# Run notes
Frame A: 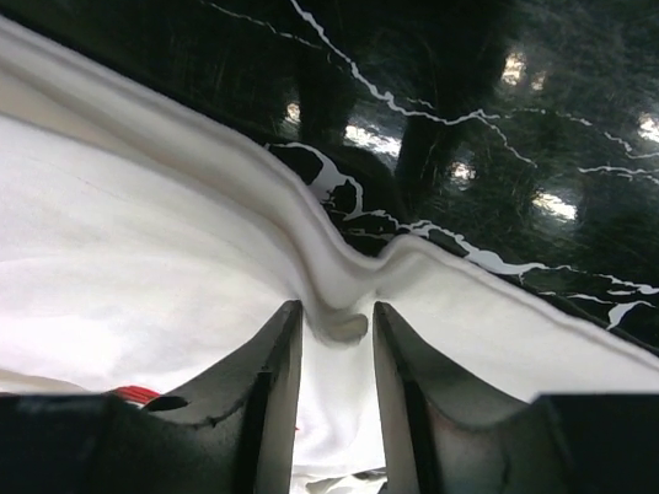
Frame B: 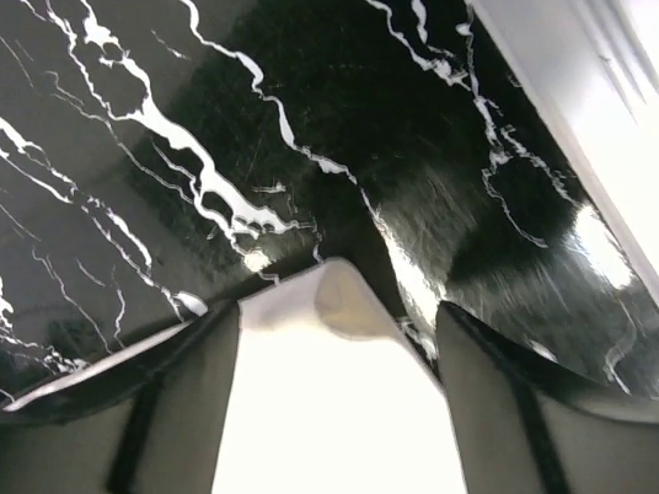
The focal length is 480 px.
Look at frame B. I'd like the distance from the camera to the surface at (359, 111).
5.4in.
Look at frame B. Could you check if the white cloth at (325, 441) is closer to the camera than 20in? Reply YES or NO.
YES.
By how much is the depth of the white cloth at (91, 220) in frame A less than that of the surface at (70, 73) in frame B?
1.2in.
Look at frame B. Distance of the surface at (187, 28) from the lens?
5.6in.
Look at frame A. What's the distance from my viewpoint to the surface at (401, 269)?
5.3in.
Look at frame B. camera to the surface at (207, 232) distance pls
7.1in.
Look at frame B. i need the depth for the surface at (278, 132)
5.9in.
